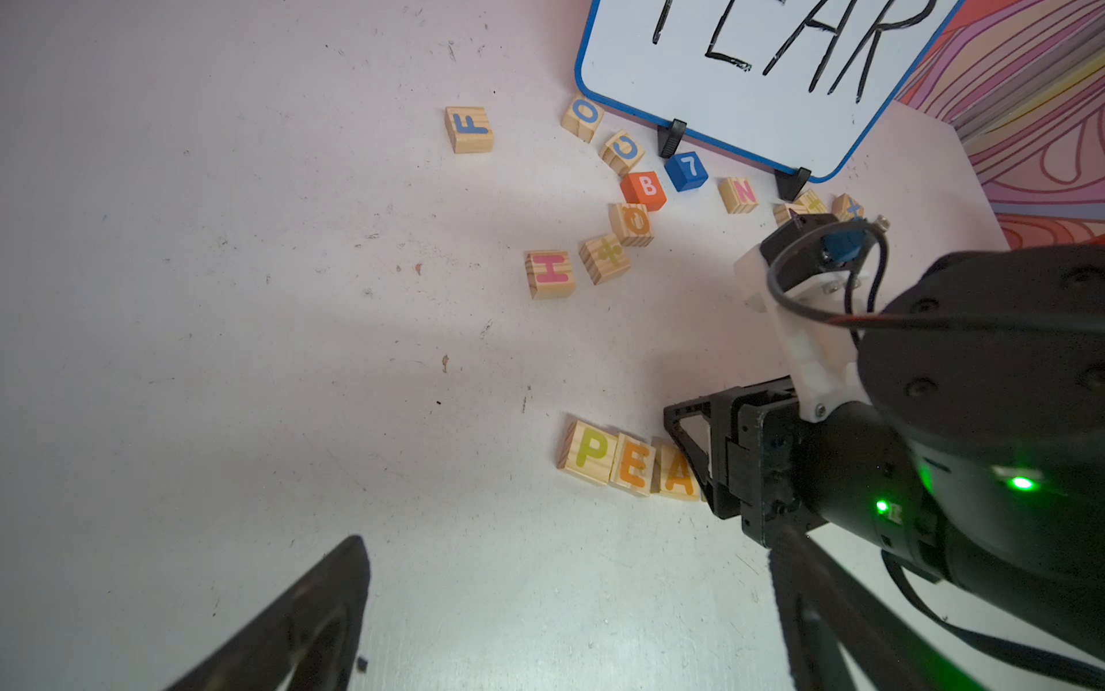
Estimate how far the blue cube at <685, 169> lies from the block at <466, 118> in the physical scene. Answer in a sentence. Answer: Measured in 3D, the distance from the block at <466, 118> to the blue cube at <685, 169> is 20 centimeters.
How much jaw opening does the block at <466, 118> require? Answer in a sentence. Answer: To fit around the block at <466, 118>, the fingers should spread 3 centimeters.
